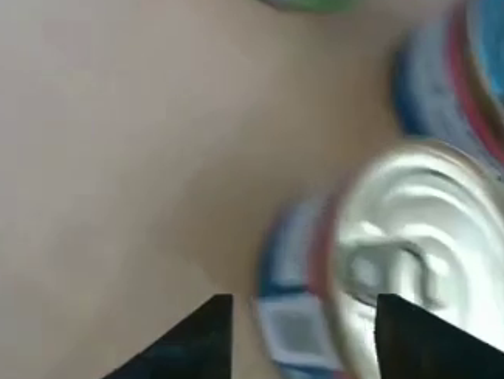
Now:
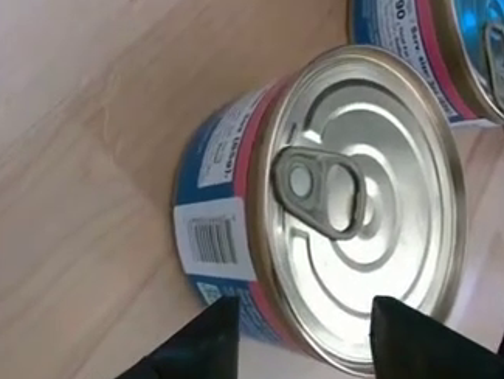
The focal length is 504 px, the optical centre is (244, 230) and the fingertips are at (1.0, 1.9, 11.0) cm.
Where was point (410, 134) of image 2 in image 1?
[468, 208]
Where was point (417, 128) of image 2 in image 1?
[475, 202]
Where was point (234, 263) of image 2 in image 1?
[319, 353]
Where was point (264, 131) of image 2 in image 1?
[330, 232]
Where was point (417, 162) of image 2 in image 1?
[480, 232]
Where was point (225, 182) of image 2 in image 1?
[300, 280]
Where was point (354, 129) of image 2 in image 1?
[413, 214]
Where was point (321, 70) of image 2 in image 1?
[374, 170]
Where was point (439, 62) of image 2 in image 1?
[484, 131]
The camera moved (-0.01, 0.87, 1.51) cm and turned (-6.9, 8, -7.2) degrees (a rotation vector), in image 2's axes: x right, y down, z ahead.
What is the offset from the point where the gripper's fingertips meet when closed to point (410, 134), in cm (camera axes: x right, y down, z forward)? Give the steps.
Match in image 1: (468, 208)
Lens distortion: small
Without the rotation = (468, 208) rotated by (6.9, -8, 7.2) degrees = (395, 172)
Parallax in y = 172 - 134 = 38 px
Pixels from centre = 172 - 230 = -58 px
Depth = (focal length * move down - pixels from centre * move ahead) / parallax = (504 * 0.87 - (-58) * 1.51) / 38 = (438.48 - (-87.58)) / 38 = 526.06 / 38 = 13.8 cm
Right of the camera = (x - centre x) * depth / focal length = (410 - 244) * 13.8 / 504 = 4.5 cm
Down from the camera = (y - centre y) * depth / focal length = (134 - 230) * 13.8 / 504 = -2.6 cm
Offset = (right, down, depth) - fingertips = (4.5, -2.6, 13.8) - (1.0, 1.9, 11.0) = (3.5, -4.5, 2.8) cm
Between the fingers? no
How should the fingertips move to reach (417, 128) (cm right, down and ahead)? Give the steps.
Match in image 1: (475, 202)
Lens distortion: small
Without the rotation = (475, 202) rotated by (6.9, -8, 7.2) degrees = (402, 167)
Parallax in y = 167 - 128 = 39 px
Pixels from centre = 167 - 230 = -63 px
Depth = (focal length * move down - pixels from centre * move ahead) / parallax = (504 * 0.87 - (-63) * 1.51) / 39 = (438.48 - (-95.13)) / 39 = 533.61 / 39 = 13.7 cm
Right of the camera = (x - centre x) * depth / focal length = (417 - 244) * 13.7 / 504 = 4.7 cm
Down from the camera = (y - centre y) * depth / focal length = (128 - 230) * 13.7 / 504 = -2.8 cm
Offset = (right, down, depth) - fingertips = (4.7, -2.8, 13.7) - (1.0, 1.9, 11.0) = (3.7, -4.7, 2.7) cm
Between the fingers? no
